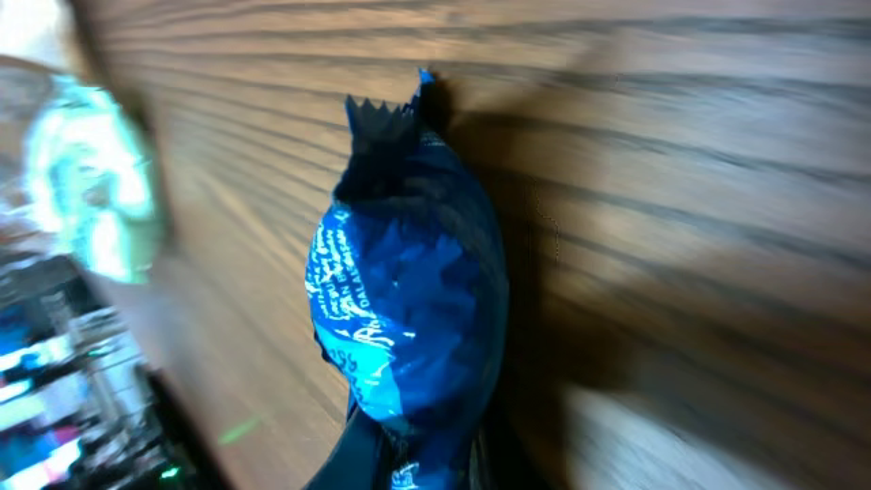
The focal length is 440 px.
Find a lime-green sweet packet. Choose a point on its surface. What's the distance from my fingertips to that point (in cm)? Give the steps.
Where the fingertips would meet: pixel (430, 404), depth ≈ 9.5 cm
Lime-green sweet packet: pixel (89, 161), depth ≈ 23.6 cm
Forward = object depth - fingertip depth = 23.6 - 9.5 = 14.1 cm
Right of the fingertips ≈ -18.5 cm
Down from the fingertips ≈ -7.9 cm
Total distance = sqrt(forward^2 + right^2 + down^2) = sqrt(14.1^2 + (-18.5)^2 + (-7.9)^2) = 24.6 cm
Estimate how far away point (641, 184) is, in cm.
7.1
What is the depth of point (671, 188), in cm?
6.8
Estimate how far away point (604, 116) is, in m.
0.071
